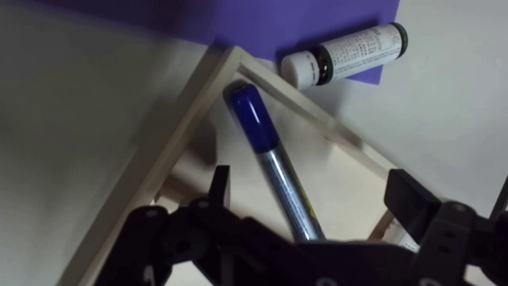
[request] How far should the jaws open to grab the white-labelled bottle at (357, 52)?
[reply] 23 millimetres
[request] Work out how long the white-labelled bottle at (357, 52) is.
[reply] 81 millimetres
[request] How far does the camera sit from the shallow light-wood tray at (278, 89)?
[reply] 174 millimetres
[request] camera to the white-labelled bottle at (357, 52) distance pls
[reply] 170 millimetres
